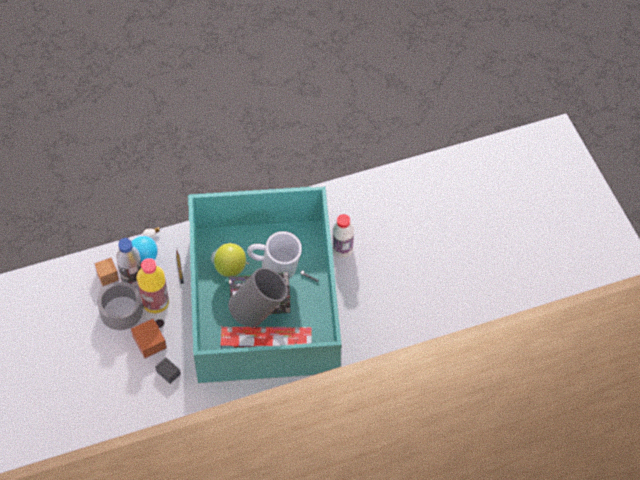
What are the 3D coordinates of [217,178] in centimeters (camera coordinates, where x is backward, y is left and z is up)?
(-413.4, 30.9, 18.5)

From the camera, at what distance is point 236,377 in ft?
9.363

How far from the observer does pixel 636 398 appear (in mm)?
2906

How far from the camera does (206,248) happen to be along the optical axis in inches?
120.03

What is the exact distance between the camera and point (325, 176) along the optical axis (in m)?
4.137

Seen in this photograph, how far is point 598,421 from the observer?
2.937 m

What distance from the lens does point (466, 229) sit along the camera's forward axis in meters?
3.080

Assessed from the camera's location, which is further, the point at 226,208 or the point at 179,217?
the point at 179,217

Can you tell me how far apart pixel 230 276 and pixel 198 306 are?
102 mm

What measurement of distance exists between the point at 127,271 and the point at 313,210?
43.8cm

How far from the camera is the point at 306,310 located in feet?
9.704

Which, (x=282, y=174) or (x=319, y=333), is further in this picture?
(x=282, y=174)

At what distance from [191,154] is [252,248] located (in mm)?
1337

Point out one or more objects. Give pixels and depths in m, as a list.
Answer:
- block (106,271): 2.971 m
- mug (279,253): 2.982 m

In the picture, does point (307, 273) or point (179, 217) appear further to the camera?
point (179, 217)

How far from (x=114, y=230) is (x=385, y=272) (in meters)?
1.261

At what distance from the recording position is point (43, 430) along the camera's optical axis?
280.1cm

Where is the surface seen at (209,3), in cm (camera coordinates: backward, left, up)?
(-454.1, 36.6, 78.2)
